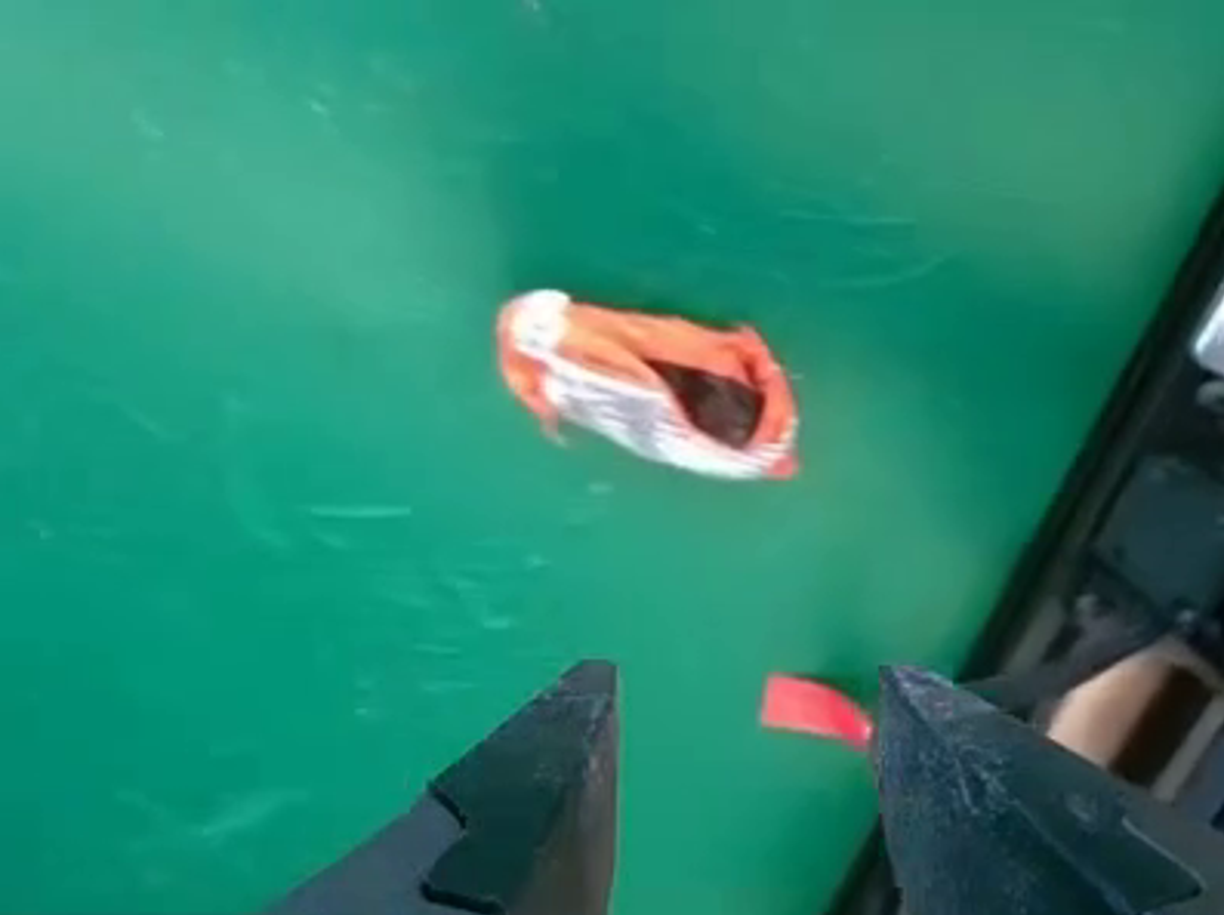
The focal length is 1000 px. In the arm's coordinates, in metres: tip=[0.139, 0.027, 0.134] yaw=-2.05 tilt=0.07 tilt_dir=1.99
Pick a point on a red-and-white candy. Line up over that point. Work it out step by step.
Red-and-white candy: pixel (642, 377)
Going straight down, the gripper lands at: (754, 406)
Gap right in the picture: about -0.024 m
Gap up in the picture: about 0.008 m
Picture right, in the arm's axes = (cos(yaw), sin(yaw)) = (cos(-2.05), sin(-2.05)) = (-0.461, -0.887)
Picture up, in the arm's axes = (-sin(yaw), cos(yaw)) = (0.887, -0.461)
Move = gap right * picture right + gap up * picture up = -0.024 * (-0.461, -0.887) + 0.008 * (0.887, -0.461) = (0.018, 0.018) m
Goal = tip + move = (0.139, 0.027) + (0.018, 0.018) = (0.157, 0.045) m
Length of the move = sqrt(0.018^2 + 0.018^2) = 0.025 m
Lined up to begin with (within 0.02 m)? 0.025 >= 0.02, so no
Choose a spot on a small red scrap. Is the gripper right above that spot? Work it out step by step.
Small red scrap: pixel (818, 710)
Going straight down, the gripper lands at: (754, 406)
Gap right in the picture: about 0.022 m
Gap up in the picture: about -0.089 m
Picture right, in the arm's axes = (cos(yaw), sin(yaw)) = (cos(-2.05), sin(-2.05)) = (-0.461, -0.887)
Picture up, in the arm's axes = (-sin(yaw), cos(yaw)) = (0.887, -0.461)
Move = gap right * picture right + gap up * picture up = 0.022 * (-0.461, -0.887) + (-0.089) * (0.887, -0.461) = (-0.089, 0.022) m
Goal = tip + move = (0.139, 0.027) + (-0.089, 0.022) = (0.050, 0.049) m
Length of the move = sqrt((-0.089)^2 + 0.022^2) = 0.092 m
Lined up (within 0.02 m)? 0.092 >= 0.02, so no
